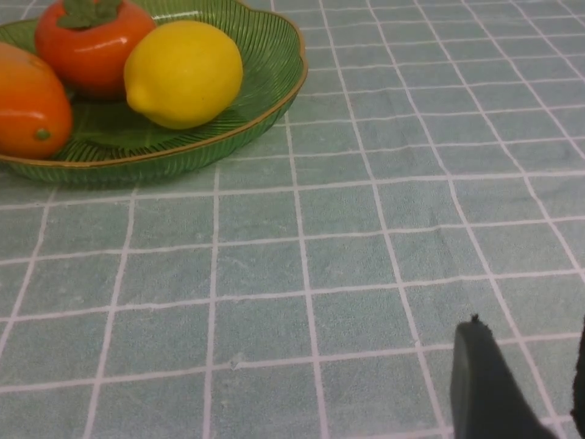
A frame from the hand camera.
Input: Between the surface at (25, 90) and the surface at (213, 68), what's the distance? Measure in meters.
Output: 0.112
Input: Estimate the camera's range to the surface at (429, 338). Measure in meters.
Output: 0.257
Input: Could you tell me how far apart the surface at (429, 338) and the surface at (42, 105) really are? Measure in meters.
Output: 0.260
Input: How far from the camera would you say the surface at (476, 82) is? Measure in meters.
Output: 0.438
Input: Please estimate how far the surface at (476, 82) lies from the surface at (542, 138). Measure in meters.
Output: 0.086
